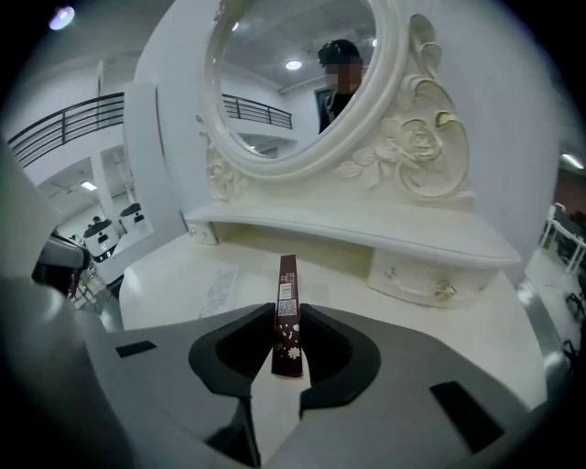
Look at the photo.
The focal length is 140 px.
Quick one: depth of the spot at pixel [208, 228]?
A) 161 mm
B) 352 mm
B) 352 mm
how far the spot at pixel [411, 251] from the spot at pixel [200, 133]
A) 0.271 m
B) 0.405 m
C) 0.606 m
C) 0.606 m
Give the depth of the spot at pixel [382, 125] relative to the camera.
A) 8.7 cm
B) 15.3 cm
B) 15.3 cm
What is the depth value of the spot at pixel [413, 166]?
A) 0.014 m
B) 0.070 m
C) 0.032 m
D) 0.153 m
D) 0.153 m
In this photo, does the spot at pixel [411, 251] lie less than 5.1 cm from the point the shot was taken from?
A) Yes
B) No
B) No
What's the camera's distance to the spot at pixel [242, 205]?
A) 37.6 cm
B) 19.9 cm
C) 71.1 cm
A) 37.6 cm
